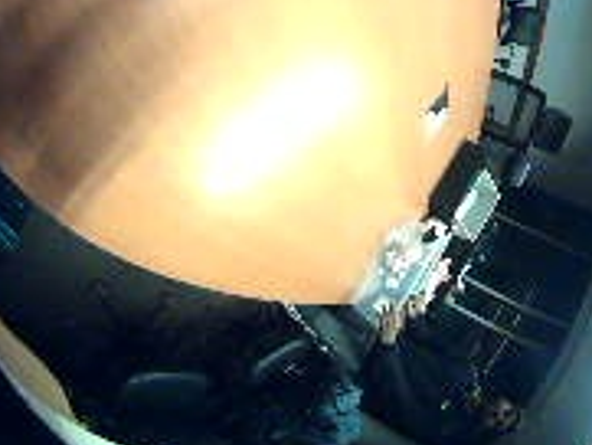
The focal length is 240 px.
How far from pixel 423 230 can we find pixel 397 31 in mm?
765

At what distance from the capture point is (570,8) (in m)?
0.631

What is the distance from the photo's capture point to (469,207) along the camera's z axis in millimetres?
1221

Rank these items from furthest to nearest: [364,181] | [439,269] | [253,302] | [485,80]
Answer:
[253,302], [439,269], [485,80], [364,181]

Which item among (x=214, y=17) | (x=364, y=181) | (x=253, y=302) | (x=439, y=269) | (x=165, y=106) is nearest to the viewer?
(x=214, y=17)

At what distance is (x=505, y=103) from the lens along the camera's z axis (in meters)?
2.129

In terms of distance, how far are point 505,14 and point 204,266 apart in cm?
302.6

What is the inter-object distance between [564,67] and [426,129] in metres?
2.695

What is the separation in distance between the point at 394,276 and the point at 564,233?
4397 millimetres

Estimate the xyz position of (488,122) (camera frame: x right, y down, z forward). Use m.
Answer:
(2.467, -1.090, 2.315)

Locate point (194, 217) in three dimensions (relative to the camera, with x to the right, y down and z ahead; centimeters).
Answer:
(-13.5, 0.1, 33.7)

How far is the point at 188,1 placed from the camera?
16.1 centimetres

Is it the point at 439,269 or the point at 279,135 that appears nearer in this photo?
the point at 279,135

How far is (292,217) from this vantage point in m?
0.465

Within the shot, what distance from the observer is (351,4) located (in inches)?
9.55

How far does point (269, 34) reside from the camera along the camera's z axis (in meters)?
0.224

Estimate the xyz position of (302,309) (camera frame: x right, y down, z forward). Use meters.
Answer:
(0.018, 0.442, 1.304)

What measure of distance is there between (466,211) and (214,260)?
135.9 centimetres

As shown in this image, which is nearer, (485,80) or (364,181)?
(364,181)

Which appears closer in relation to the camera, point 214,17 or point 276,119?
point 214,17

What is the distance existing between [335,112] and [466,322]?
4.775m

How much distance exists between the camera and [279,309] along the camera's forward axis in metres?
2.163

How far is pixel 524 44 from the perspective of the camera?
125.4 centimetres
